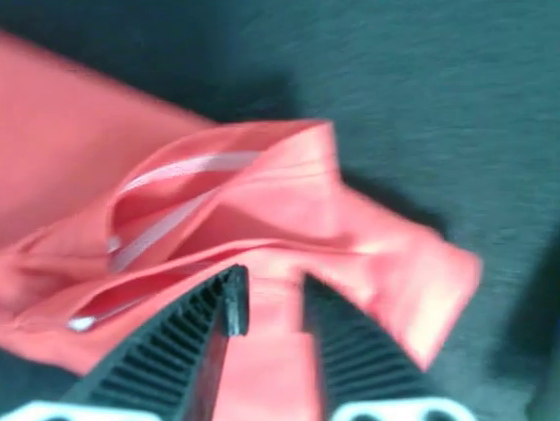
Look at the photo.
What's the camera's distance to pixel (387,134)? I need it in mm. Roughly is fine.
Close to 191 millimeters.
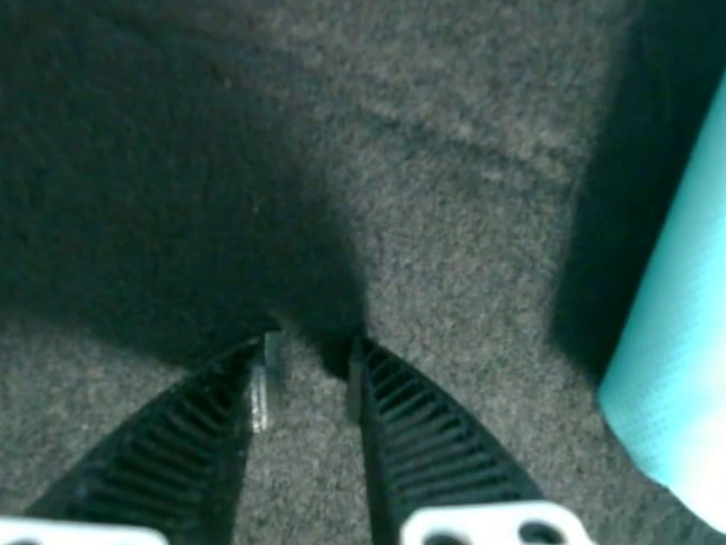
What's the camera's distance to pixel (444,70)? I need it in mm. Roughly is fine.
Close to 135 millimeters.
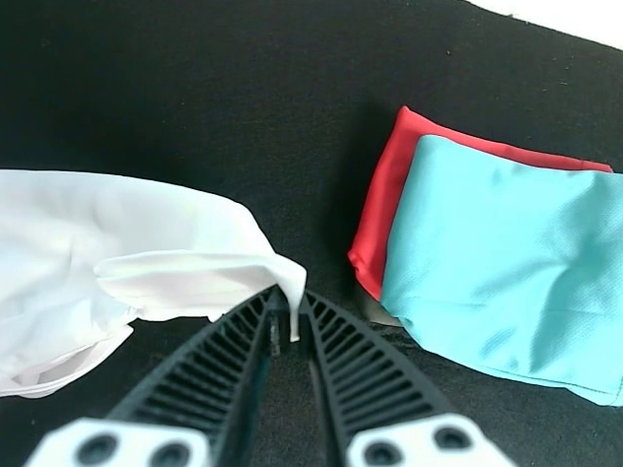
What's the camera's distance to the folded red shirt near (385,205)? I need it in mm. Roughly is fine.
Close to 296 millimeters.
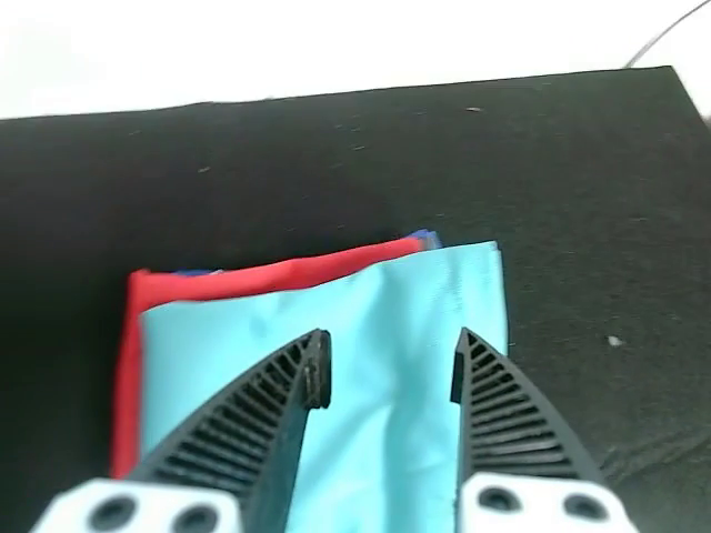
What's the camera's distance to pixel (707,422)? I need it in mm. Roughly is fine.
Close to 309 millimeters.
